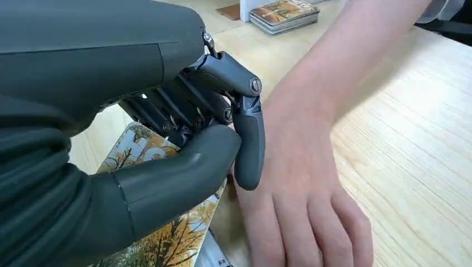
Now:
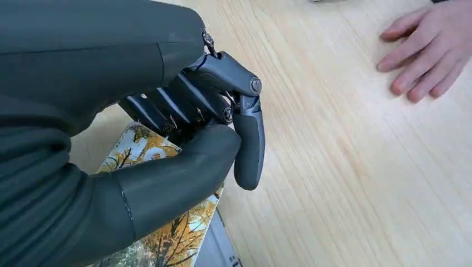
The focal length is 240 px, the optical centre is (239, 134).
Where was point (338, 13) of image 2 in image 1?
[296, 37]
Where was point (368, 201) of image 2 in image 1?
[370, 184]
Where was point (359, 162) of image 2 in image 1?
[350, 150]
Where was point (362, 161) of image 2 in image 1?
[353, 148]
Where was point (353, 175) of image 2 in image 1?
[347, 163]
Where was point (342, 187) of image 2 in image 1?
[338, 176]
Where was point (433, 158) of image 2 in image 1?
[427, 130]
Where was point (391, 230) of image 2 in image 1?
[406, 207]
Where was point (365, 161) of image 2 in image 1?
[356, 148]
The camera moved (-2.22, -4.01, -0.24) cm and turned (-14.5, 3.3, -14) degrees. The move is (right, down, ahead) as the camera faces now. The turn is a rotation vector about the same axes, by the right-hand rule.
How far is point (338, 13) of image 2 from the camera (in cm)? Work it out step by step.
Match in image 1: (296, 37)
Lens distortion: small
Without the rotation = (296, 37) rotated by (14.5, -3.3, 14) degrees = (321, -22)
Parallax in y = -22 - 13 = -35 px
Pixels from centre = -22 - 134 = -156 px
Depth = (focal length · move down - pixels from centre · move ahead) / parallax = (240 · (-4.01) - (-156) · (-0.24)) / (-35) = (-962.4 - 37.44) / (-35) = -999.84 / (-35) = 28.6 cm
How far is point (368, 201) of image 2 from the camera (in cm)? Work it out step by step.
Match in image 1: (370, 184)
Lens distortion: small
Without the rotation = (370, 184) rotated by (14.5, -3.3, 14) degrees = (341, 149)
Parallax in y = 149 - 201 = -52 px
Pixels from centre = 149 - 134 = 15 px
Depth = (focal length · move down - pixels from centre · move ahead) / parallax = (240 · (-4.01) - 15 · (-0.24)) / (-52) = (-962.4 - (-3.6)) / (-52) = -958.8 / (-52) = 18.4 cm
